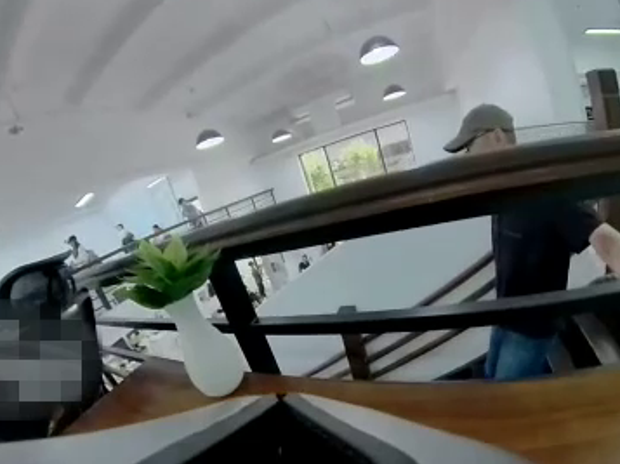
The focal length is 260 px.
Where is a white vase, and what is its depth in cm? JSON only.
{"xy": [211, 355], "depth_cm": 45.1}
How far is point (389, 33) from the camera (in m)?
3.984
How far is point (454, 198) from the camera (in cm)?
29.6
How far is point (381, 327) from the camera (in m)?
0.438
